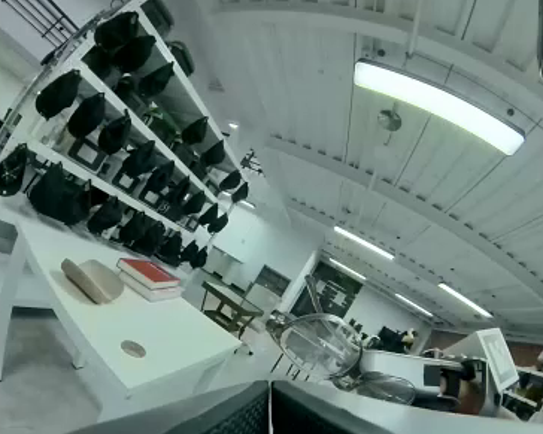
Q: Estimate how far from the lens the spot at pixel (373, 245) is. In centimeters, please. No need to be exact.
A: 358 cm
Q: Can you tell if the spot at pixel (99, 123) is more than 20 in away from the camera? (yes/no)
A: yes
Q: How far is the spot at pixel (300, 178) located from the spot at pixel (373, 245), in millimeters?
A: 1695 mm
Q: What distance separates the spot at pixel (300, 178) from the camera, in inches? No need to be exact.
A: 159 in
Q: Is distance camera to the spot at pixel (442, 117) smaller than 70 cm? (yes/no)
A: no
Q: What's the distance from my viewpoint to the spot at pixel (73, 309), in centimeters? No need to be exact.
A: 36 cm
